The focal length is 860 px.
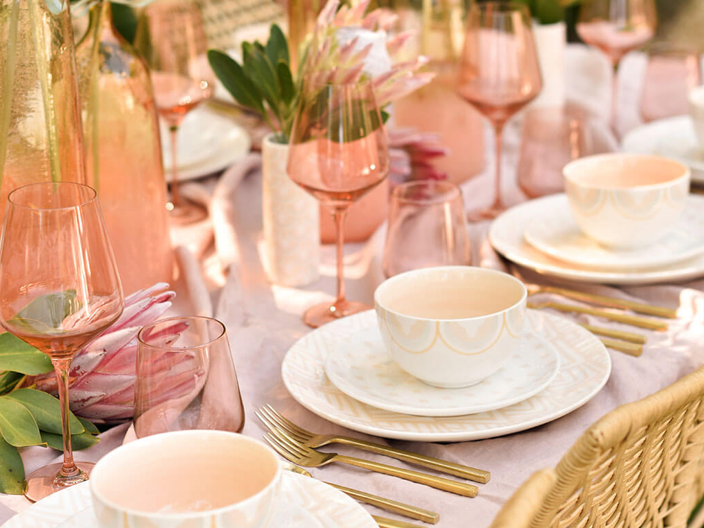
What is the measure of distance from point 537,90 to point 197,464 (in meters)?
0.79

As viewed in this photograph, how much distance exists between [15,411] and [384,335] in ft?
0.88

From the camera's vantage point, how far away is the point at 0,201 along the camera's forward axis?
0.64m

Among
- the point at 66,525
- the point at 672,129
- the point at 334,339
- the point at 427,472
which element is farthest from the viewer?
the point at 672,129

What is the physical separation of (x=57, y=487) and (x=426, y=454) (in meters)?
0.25

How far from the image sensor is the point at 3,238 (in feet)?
1.70

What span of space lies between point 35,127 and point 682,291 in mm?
615

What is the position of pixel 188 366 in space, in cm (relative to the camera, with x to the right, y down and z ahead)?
(-11, 7, 56)

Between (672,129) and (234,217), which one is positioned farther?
(672,129)

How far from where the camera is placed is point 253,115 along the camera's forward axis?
1378mm

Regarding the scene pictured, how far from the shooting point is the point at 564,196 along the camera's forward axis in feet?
3.57

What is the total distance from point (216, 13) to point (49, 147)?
1268mm

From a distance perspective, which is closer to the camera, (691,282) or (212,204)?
(691,282)

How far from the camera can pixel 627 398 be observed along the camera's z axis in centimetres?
68

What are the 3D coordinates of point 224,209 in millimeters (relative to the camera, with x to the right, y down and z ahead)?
(-159, -68, 1074)

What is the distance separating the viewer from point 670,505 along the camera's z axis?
0.73m

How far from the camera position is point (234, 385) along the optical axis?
23.0 inches

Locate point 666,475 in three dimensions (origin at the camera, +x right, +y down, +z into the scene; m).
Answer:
(0.24, 0.16, 0.66)

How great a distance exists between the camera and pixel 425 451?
0.62 meters

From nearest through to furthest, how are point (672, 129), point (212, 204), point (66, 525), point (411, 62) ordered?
1. point (66, 525)
2. point (411, 62)
3. point (212, 204)
4. point (672, 129)

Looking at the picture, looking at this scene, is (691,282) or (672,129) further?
(672,129)

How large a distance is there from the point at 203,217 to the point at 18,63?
1.69 feet

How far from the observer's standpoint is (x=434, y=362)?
634 millimetres
